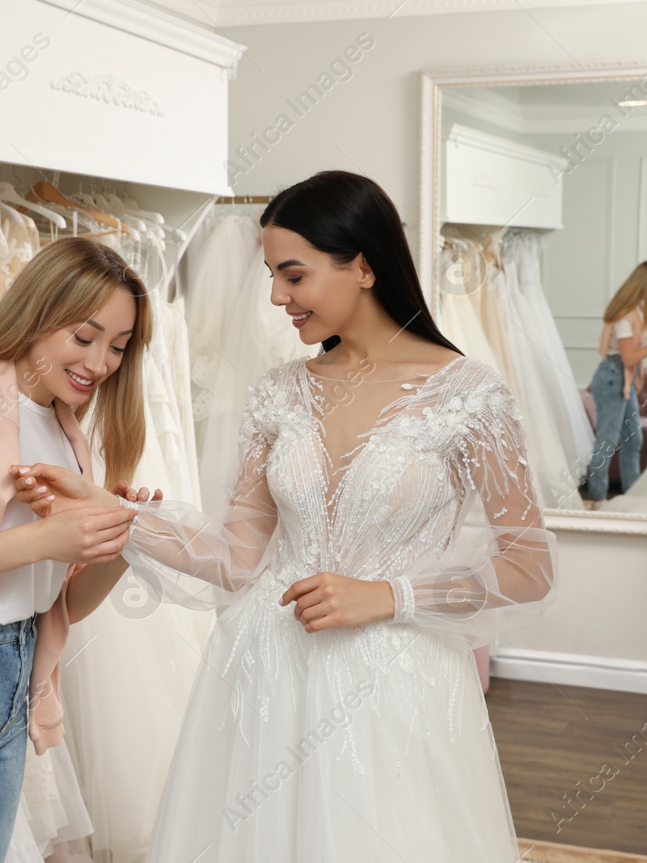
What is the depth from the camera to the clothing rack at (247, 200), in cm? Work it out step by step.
Opposite edges: (216, 200), (270, 199)
Physical size across the view ≈ 21.6 cm
Size in pixels = sqrt((270 - 216)^2 + (200 - 199)^2) = 54 px
Focal length ≈ 1100 px
Depth = focal length * physical size / size in pixels = 1100 * 21.6 / 54 = 440.0 cm
